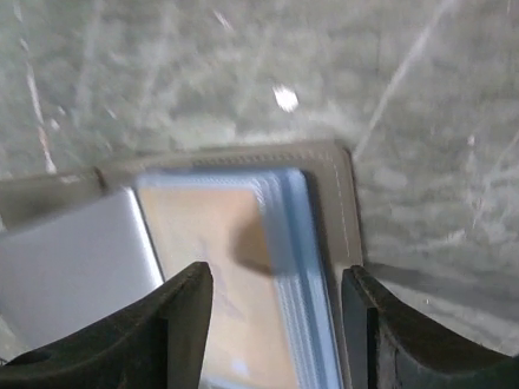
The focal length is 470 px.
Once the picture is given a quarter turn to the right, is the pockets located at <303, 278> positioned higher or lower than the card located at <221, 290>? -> lower
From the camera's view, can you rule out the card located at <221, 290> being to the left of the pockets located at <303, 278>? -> no
